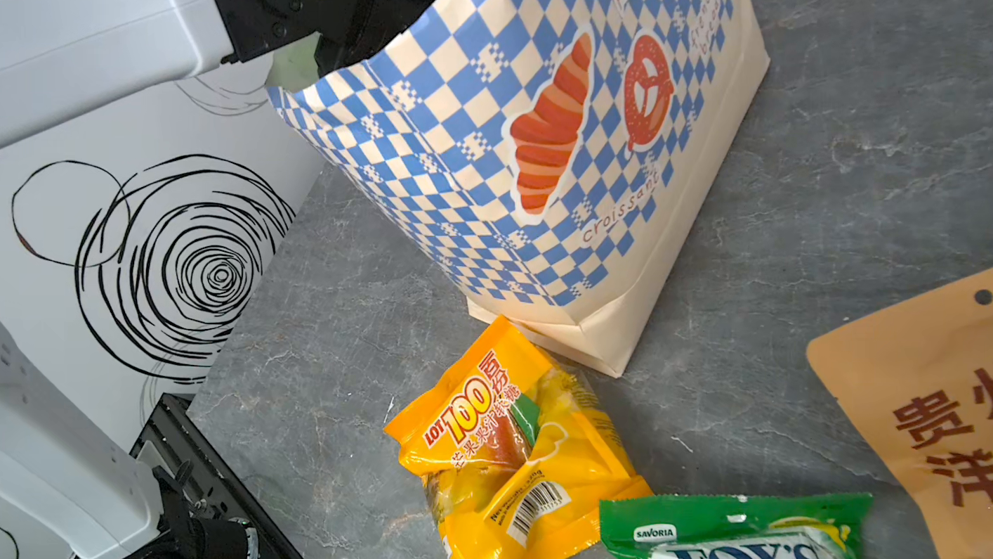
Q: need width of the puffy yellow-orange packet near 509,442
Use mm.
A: approximately 135 millimetres
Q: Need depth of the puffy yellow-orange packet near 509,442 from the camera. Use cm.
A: approximately 32.3 centimetres
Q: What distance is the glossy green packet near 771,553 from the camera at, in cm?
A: approximately 24.4 centimetres
